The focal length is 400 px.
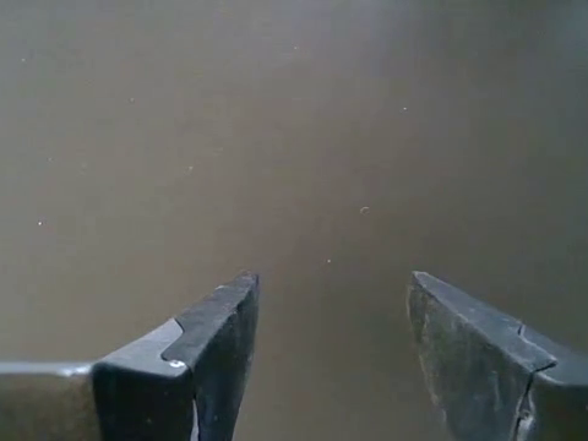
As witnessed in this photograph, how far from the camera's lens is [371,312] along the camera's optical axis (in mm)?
175

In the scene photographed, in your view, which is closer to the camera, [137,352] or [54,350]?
[137,352]

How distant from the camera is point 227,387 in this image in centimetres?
8.0

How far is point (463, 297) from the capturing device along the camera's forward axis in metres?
0.089

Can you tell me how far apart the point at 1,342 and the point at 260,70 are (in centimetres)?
17.6

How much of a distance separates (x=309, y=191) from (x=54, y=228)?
0.122 metres

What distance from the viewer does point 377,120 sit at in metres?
0.185

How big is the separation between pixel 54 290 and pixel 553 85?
9.87 inches

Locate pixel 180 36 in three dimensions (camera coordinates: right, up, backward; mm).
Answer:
(-56, 91, -195)

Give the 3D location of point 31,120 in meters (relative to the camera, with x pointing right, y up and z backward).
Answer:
(-0.129, 0.049, -0.194)

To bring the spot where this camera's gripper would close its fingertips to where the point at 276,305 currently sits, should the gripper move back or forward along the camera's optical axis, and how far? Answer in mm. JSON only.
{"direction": "forward", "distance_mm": 68}

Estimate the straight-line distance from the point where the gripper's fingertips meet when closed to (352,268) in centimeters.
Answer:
7.0

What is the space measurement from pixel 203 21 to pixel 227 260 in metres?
0.118

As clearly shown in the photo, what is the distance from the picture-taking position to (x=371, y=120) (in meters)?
0.185

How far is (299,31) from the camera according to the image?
19.2cm

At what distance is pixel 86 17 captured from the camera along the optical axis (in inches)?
7.84

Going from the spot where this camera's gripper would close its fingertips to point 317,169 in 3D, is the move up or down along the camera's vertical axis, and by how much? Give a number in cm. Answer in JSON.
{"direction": "up", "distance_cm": 4.4}

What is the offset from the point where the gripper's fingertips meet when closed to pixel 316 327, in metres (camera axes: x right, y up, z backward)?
(0.000, -0.027, -0.066)

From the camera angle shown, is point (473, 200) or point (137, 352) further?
point (473, 200)

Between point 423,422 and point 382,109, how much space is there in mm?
140

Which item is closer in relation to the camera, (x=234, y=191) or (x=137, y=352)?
(x=137, y=352)

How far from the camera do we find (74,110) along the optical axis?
194mm

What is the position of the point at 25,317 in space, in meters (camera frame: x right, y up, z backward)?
(-0.125, -0.045, -0.183)

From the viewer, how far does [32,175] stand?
191 mm
